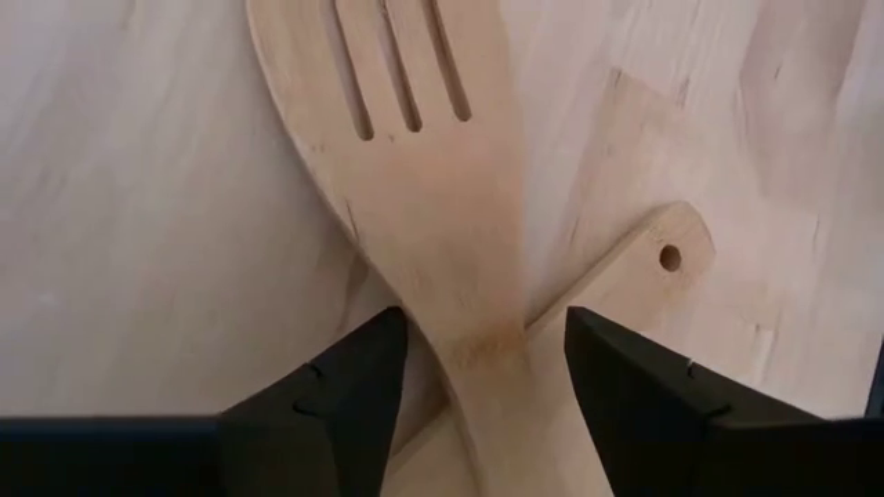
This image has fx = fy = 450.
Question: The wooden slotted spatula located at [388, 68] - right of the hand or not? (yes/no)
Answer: No

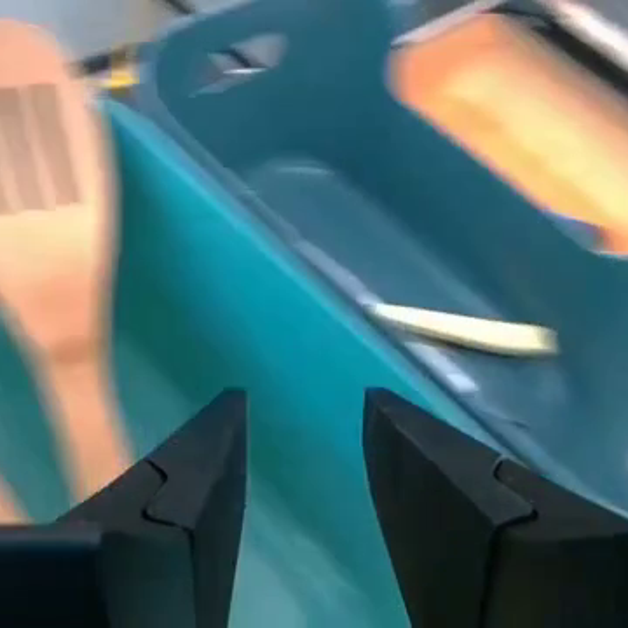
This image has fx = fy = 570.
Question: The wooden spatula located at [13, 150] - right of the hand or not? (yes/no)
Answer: No

